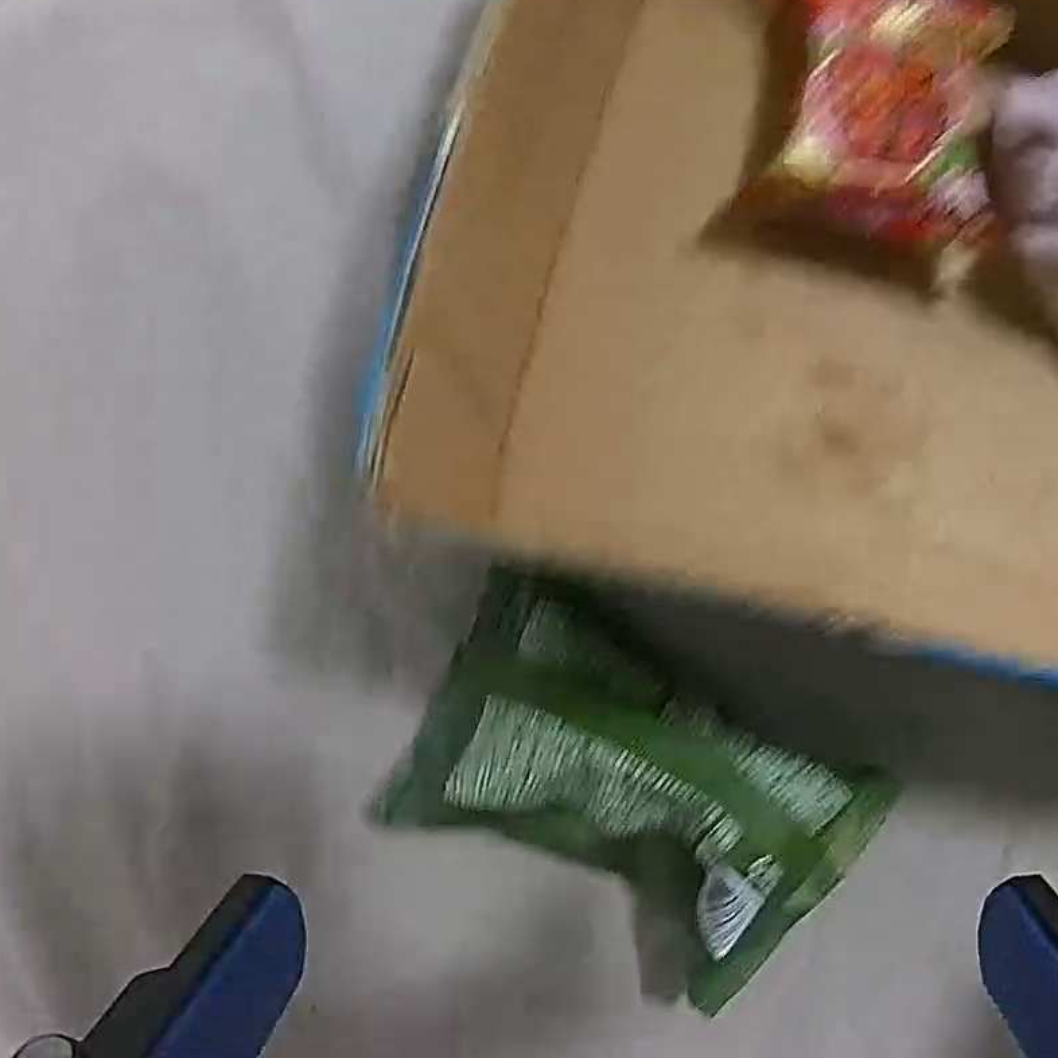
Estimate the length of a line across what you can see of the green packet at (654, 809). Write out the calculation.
Real size ≈ 11.4 cm
Endpoints: (440, 683), (815, 905)
Size in pixels = √((815 − 440)² + (905 − 683)²) = 436 px
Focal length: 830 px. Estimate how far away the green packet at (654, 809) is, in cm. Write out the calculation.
Distance from the camera = focal length × real size / size in pixels = 830 × 11.4 / 436 = 21.7 cm
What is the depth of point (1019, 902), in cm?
9.4
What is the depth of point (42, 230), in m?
0.21
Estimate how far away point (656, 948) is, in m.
0.22
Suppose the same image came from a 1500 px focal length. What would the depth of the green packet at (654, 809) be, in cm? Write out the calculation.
Distance from the camera = focal length × real size / size in pixels = 1500 × 11.4 / 436 = 39.2 cm
